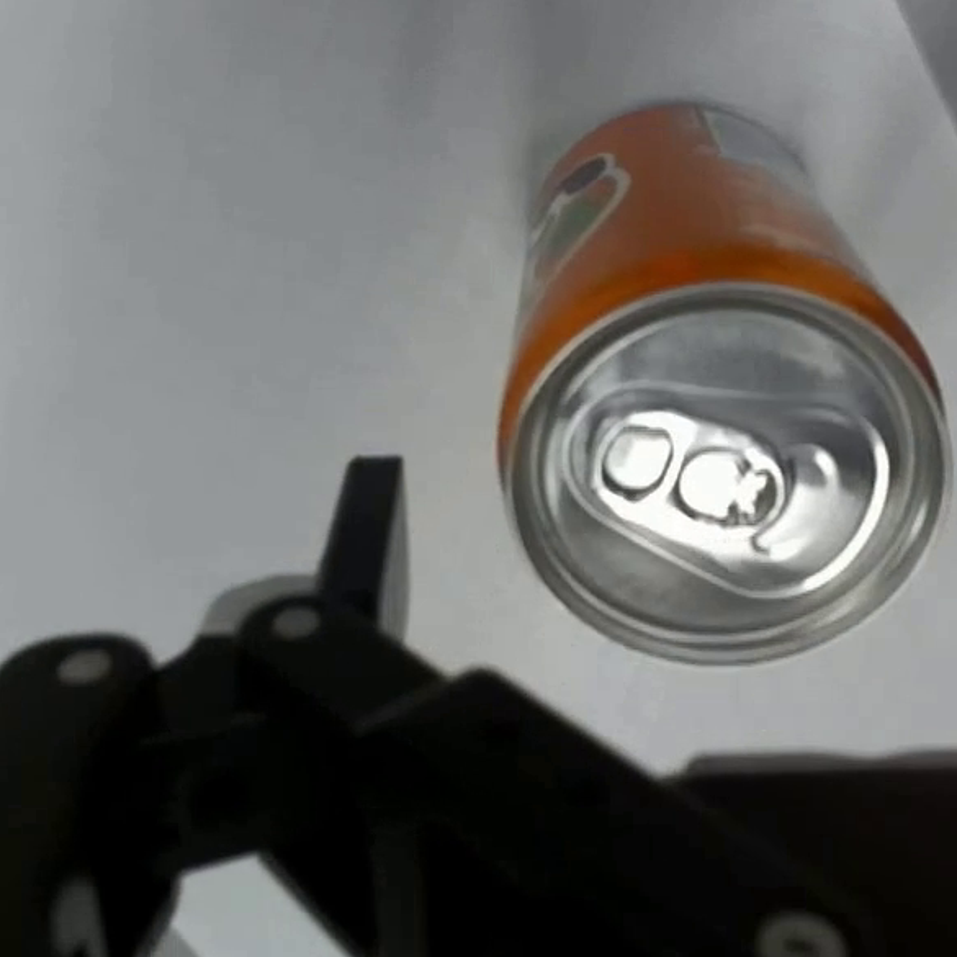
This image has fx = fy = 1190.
Depth to the silver can lid, please. (Unit: cm) A rough figure will do. Tell me briefly. -> The silver can lid sits about 15 centimetres away.
How wide do my fingers need to spread to hold the silver can lid? (Unit: cm) A rough figure will do. Tell me briefly. -> The silver can lid: about 5 centimetres.
